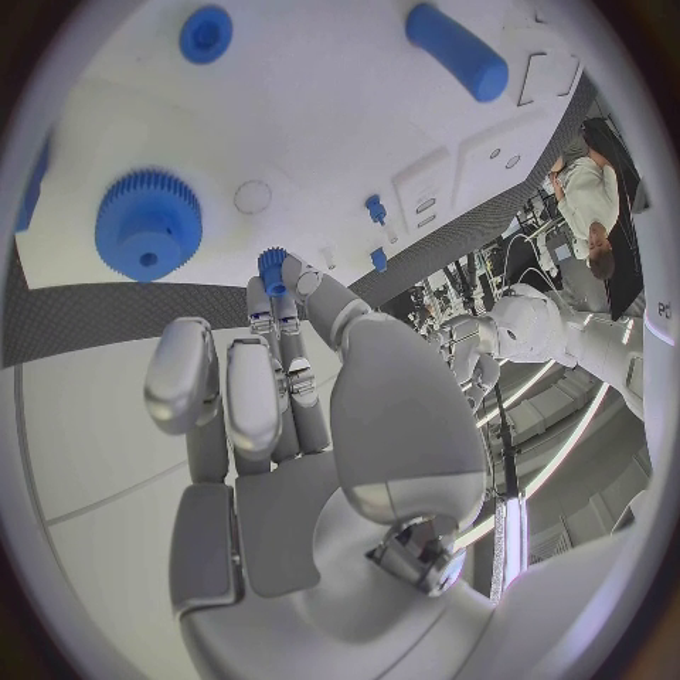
(1) please estimate depth for the spot at pixel x=197, y=238
A rough figure will do. Spell it out.
Solution: nine centimetres
(2) how far the spot at pixel x=377, y=214 from the spot at pixel x=170, y=254
A rough figure will do. Spell it out.
Solution: fifteen centimetres
(3) What depth does the camera see the spot at pixel x=335, y=183 at? A rough figure will do. Spell it out.
Solution: twelve centimetres
(4) Tell me how far it is between the spot at pixel x=395, y=218 and the spot at pixel x=335, y=183. A rough figure will do. Spell it out.
Solution: ten centimetres
(5) Depth reading at the spot at pixel x=377, y=214? A rough figure will do. Spell it out.
Solution: fifteen centimetres
(6) At what distance from the camera does the spot at pixel x=395, y=218 appear? A rough figure will do. Spell it out.
Solution: nineteen centimetres
(7) Next: depth of the spot at pixel x=363, y=274 minus depth of the spot at pixel x=170, y=254. A rough figure will do. Spell it out.
Solution: twenty-five centimetres
